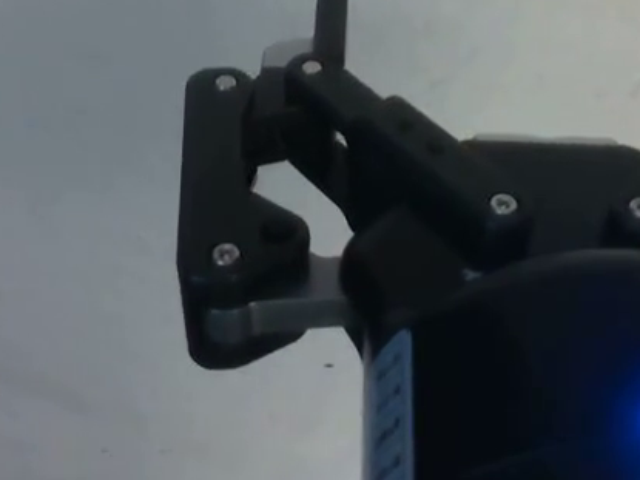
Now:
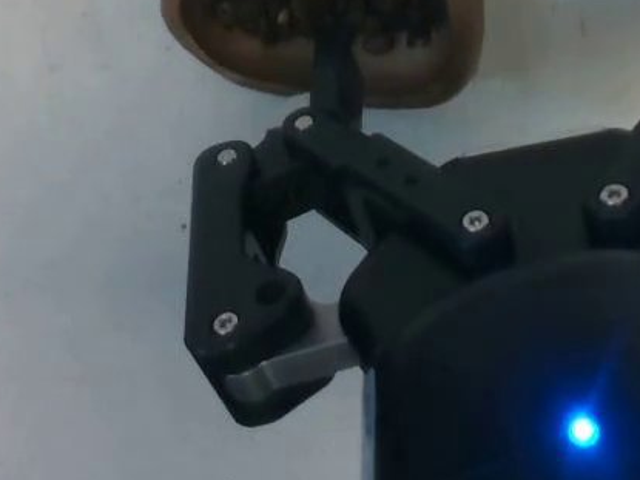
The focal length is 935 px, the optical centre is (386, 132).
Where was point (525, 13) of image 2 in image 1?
out of view
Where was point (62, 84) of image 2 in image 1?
out of view
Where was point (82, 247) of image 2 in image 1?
out of view
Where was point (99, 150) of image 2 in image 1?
out of view
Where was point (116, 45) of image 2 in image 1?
out of view
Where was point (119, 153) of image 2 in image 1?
out of view
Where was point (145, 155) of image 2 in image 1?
out of view
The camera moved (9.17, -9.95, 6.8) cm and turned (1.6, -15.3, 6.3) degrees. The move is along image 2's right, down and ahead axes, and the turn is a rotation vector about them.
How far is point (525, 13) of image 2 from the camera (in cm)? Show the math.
In image 1: out of view, so can't triangulate
Depth ≈ 27.9 cm
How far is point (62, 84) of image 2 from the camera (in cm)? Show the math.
In image 1: out of view, so can't triangulate
Depth ≈ 33.0 cm
